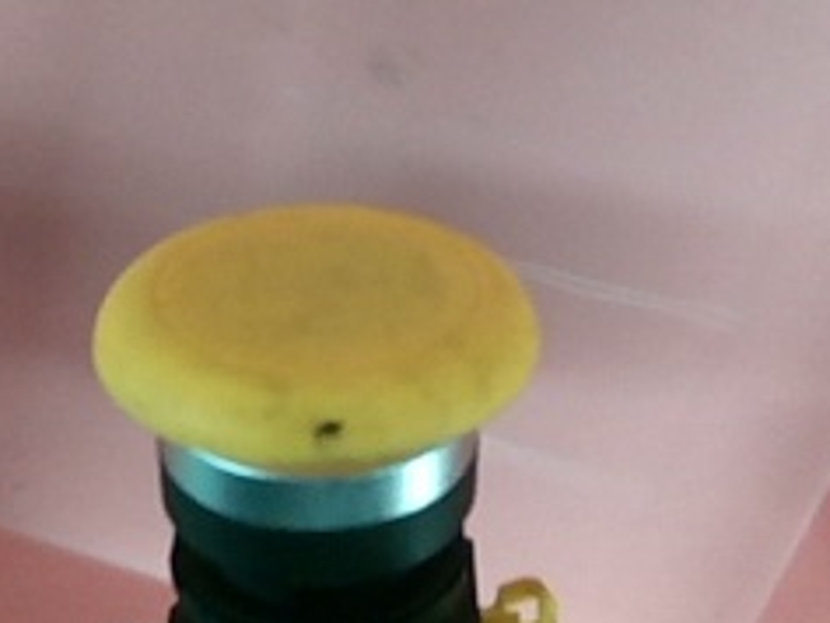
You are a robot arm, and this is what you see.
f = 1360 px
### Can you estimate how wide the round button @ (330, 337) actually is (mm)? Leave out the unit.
43

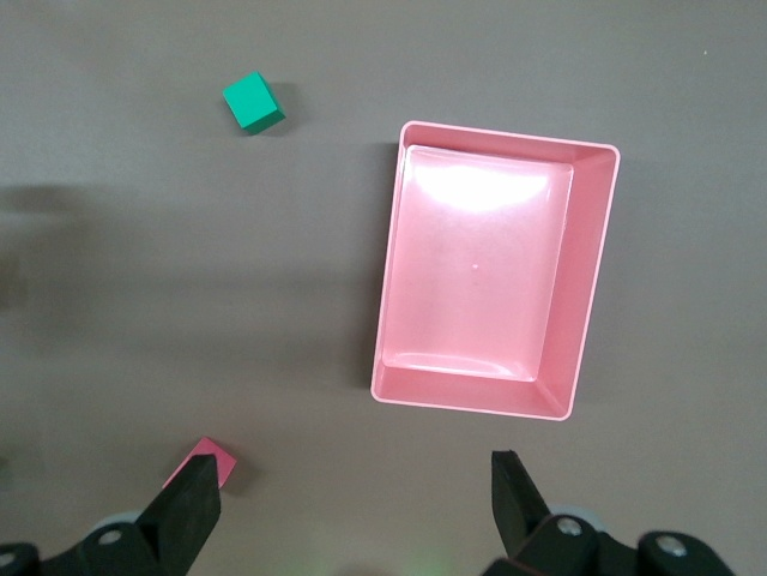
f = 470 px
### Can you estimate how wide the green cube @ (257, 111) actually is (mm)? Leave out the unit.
52

